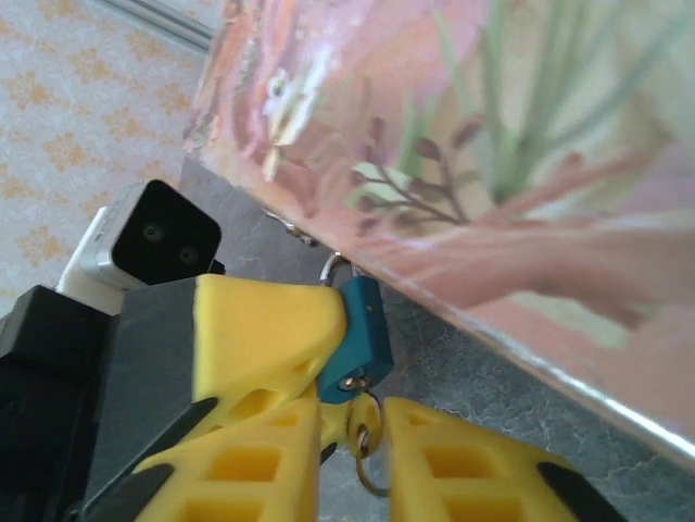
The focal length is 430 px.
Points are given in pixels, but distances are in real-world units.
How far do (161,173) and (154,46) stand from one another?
0.703 feet

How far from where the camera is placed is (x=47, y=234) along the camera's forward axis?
23.81 inches

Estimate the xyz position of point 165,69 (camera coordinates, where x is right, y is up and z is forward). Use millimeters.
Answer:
(-315, 318, 711)

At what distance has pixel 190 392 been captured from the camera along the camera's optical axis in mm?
90

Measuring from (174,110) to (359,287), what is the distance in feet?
2.385

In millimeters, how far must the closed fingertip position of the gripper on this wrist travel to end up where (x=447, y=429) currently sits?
25

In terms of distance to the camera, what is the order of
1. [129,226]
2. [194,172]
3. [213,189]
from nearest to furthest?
[129,226], [213,189], [194,172]

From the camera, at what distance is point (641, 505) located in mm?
98

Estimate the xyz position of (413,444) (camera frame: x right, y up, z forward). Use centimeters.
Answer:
(1.0, -3.1, 7.0)

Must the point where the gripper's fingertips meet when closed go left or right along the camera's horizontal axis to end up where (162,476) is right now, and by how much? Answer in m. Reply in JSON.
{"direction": "left", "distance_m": 0.028}

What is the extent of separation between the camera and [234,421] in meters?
0.099

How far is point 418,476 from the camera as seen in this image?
0.062m

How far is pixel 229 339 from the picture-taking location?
9.7 centimetres

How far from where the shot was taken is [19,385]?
11.0cm

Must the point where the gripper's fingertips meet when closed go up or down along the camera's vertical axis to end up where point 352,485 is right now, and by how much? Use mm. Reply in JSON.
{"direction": "down", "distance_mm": 63}

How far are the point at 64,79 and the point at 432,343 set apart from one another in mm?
719

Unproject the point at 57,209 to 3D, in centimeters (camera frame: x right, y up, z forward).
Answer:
(-43.0, 7.0, 61.3)

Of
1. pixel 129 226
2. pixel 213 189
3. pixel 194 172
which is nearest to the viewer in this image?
pixel 129 226

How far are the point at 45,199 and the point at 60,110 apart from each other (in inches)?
5.34

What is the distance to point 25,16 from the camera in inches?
23.82

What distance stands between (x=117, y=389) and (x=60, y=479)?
0.098 feet

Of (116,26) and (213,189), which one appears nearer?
(213,189)

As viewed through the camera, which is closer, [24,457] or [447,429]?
[447,429]

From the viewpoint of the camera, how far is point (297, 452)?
6.8cm

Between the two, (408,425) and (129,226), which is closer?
(408,425)

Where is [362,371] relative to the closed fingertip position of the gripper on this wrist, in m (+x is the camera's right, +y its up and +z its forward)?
(0.002, 0.008, 0.010)

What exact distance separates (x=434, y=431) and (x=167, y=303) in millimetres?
74
